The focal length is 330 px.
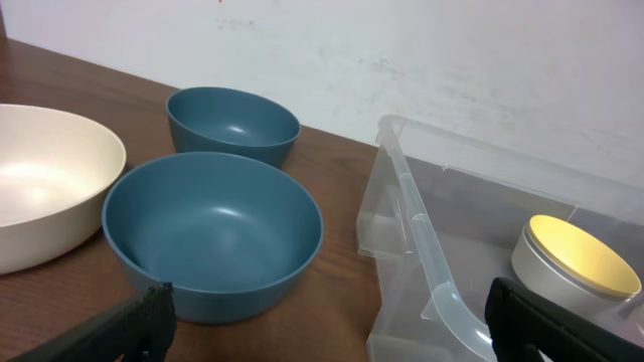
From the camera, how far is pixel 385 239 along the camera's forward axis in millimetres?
320

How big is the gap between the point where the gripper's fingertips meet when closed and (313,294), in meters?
0.219

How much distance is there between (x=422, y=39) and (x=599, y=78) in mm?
306

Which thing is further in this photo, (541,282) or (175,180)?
(541,282)

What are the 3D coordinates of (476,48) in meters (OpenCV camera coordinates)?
(0.247, -0.216, 0.528)

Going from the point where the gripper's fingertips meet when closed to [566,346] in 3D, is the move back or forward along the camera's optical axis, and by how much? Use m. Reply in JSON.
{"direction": "back", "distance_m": 0.035}

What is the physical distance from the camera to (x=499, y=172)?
0.395m

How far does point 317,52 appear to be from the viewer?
1.795ft

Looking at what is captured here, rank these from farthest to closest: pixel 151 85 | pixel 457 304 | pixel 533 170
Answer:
pixel 151 85 > pixel 533 170 > pixel 457 304

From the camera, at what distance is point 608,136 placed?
23.16 inches

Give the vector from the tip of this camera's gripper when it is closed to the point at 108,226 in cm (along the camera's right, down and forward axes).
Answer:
(-14.3, -0.4, 12.0)

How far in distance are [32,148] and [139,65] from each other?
1.049 feet

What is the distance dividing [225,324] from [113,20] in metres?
0.551

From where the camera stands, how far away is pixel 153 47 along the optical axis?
559 mm

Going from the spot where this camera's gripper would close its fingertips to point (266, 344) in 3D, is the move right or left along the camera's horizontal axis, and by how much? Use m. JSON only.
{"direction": "left", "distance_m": 0.044}

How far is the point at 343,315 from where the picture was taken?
29.3cm

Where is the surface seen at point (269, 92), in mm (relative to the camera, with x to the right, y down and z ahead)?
(-100, -161, 586)

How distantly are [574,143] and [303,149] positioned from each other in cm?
50.1

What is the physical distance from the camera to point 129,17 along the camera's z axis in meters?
0.536

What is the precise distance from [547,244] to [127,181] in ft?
1.383

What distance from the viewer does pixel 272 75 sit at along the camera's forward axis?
0.571 metres

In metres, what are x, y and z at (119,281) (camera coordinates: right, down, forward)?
(-0.164, 0.080, 0.259)

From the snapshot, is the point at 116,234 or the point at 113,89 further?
the point at 113,89

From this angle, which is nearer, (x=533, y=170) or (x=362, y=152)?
(x=533, y=170)

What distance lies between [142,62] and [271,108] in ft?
0.913

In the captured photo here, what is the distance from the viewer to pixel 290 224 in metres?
0.322

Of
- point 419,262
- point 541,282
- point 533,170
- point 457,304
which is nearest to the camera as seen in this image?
point 457,304
